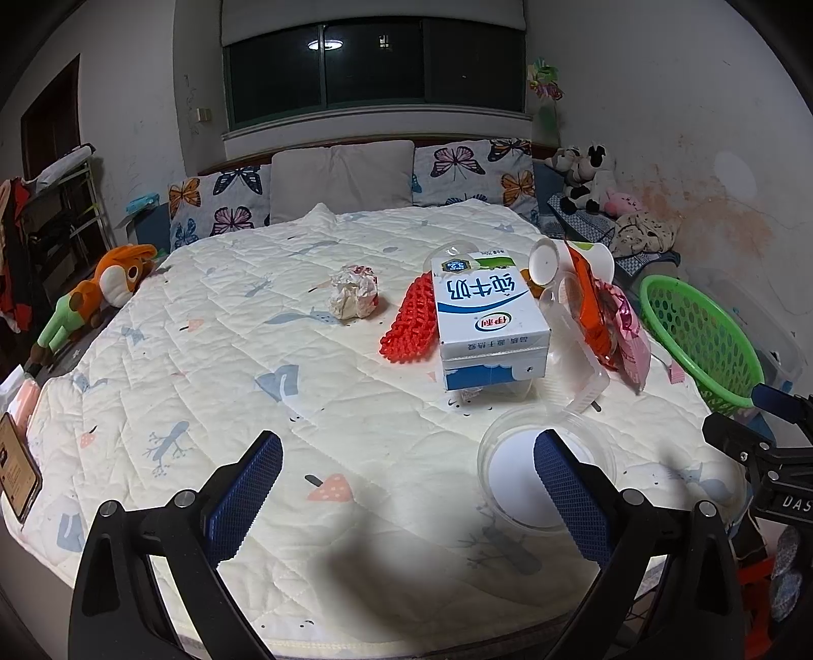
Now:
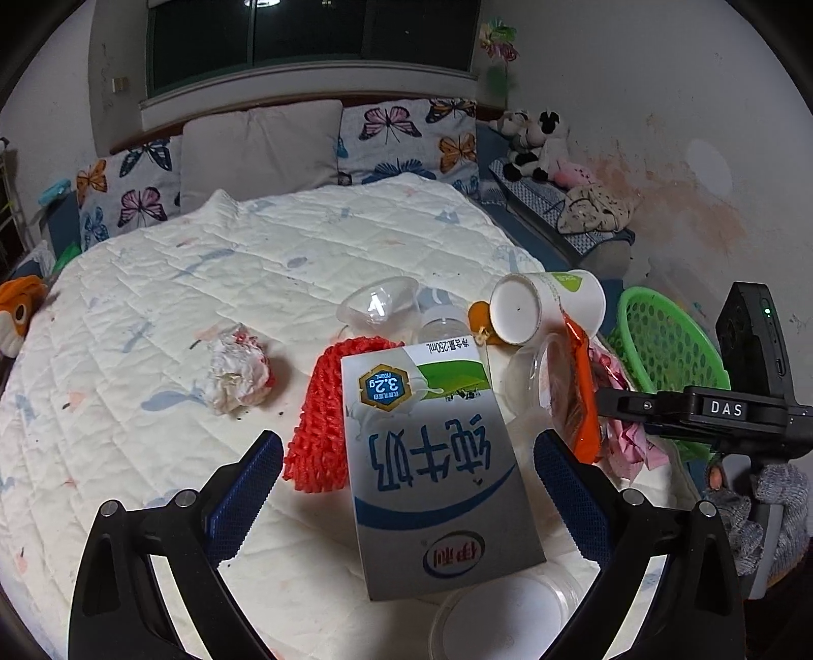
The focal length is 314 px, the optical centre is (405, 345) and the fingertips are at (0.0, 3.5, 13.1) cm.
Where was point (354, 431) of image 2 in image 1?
[438, 280]
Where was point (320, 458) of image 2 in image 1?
[409, 335]
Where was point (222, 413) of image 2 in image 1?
[339, 315]
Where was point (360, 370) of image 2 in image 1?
[443, 261]
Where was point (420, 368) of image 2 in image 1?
[476, 260]
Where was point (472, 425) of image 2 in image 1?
[504, 277]
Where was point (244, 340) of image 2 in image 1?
[361, 270]
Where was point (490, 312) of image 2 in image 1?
[529, 270]
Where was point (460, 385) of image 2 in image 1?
[498, 264]
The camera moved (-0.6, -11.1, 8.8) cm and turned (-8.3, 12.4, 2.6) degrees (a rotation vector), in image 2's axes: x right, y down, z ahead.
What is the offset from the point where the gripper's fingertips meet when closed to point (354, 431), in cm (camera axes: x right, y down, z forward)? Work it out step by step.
In image 1: (438, 280)
Lens distortion: small
Corrected for the turn = (438, 280) rotated by (8.3, -12.4, -2.6) degrees = (365, 230)
Shift in y = 230 - 431 = -201 px
Pixels from centre = 230 - 345 = -115 px
Depth = (focal length · move down - pixels from centre · move ahead) / shift = (314 · (-11.1) - (-115) · 8.8) / (-201) = (-3485.4 - (-1012)) / (-201) = -2473.4 / (-201) = 12.3 cm
Right of the camera ≈ -2.1 cm
Down from the camera ≈ 3.5 cm
Offset = (right, down, depth) - fingertips = (-2.1, 3.5, 12.3) - (0.0, 3.5, 13.1) = (-2.1, 0.0, -0.8) cm
Between the fingers? maybe
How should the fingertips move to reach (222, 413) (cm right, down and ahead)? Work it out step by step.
In image 1: (339, 315)
Lens distortion: too large to triangulate
Depth ≈ 18.0 cm
Right of the camera ≈ -12.2 cm
Down from the camera ≈ 4.5 cm
Offset = (right, down, depth) - fingertips = (-12.2, 4.5, 18.0) - (0.0, 3.5, 13.1) = (-12.2, 1.0, 4.9) cm
Between the fingers? no
